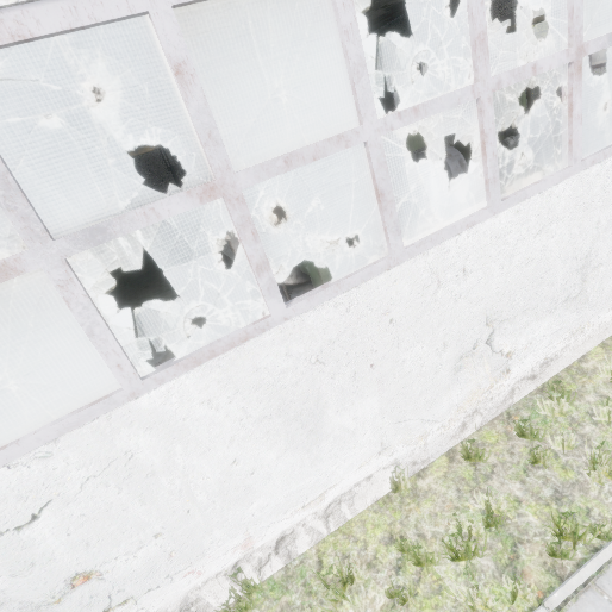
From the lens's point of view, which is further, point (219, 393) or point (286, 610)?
point (286, 610)

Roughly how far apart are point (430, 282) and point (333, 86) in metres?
7.18

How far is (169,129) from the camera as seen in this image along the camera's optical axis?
1850 cm

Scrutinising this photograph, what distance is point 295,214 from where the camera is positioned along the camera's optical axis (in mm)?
10012

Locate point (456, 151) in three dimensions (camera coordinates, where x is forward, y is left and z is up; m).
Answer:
(11.97, -4.75, 4.86)

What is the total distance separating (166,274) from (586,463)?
1601 cm

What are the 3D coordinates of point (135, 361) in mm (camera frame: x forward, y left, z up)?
(9948, 4433, -1438)

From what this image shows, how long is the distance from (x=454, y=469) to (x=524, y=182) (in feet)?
38.3

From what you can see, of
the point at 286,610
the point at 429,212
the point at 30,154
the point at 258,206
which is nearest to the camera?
the point at 286,610

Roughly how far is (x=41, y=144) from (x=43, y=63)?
31.8ft

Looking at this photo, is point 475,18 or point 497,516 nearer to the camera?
point 475,18

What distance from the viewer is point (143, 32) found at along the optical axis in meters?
9.04

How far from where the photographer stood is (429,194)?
12323 mm

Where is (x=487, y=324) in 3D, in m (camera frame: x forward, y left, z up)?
(4.48, -2.15, -0.22)

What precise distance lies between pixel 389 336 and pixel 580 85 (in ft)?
11.1

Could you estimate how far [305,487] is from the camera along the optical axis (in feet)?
13.2

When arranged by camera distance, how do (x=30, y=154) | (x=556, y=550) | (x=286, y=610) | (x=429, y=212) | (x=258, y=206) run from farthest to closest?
(x=30, y=154), (x=429, y=212), (x=258, y=206), (x=286, y=610), (x=556, y=550)

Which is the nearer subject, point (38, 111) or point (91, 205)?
point (38, 111)

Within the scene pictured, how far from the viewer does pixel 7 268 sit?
2.47 metres

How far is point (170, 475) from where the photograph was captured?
3.33m

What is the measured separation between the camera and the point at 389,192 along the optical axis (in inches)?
136

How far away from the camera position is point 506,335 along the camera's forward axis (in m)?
4.69

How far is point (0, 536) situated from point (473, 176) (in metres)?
16.9
